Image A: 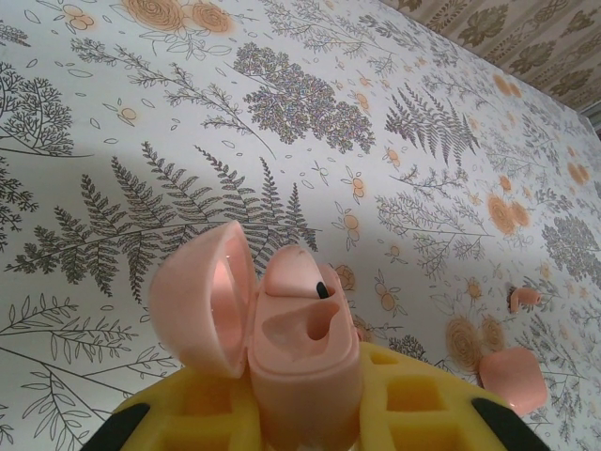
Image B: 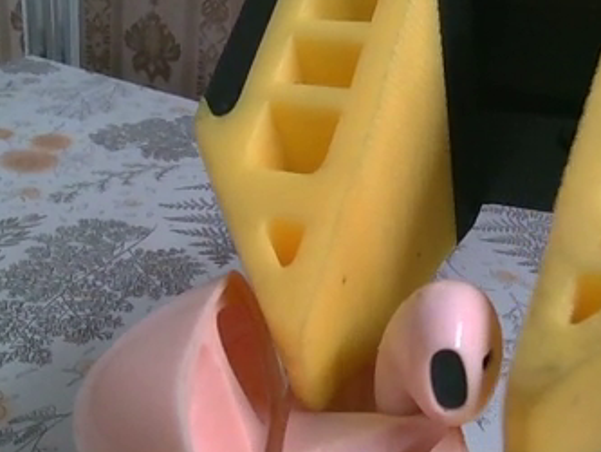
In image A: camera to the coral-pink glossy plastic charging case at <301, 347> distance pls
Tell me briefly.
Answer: That's 7.0cm.
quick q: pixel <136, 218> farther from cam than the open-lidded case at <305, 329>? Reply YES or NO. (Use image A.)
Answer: YES
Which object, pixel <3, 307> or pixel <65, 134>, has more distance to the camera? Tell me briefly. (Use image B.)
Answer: I think pixel <65, 134>.
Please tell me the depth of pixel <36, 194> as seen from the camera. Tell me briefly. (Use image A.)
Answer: Roughly 16.5cm from the viewpoint.
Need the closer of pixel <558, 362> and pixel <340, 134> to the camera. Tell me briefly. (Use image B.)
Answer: It looks like pixel <558, 362> is nearer.
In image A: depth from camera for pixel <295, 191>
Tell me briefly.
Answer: Maybe 24.7cm.
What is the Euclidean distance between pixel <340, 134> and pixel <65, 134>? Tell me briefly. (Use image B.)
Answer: My estimate is 54.8cm.
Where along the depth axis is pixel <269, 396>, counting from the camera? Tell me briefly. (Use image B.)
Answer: Its depth is about 8.2cm.
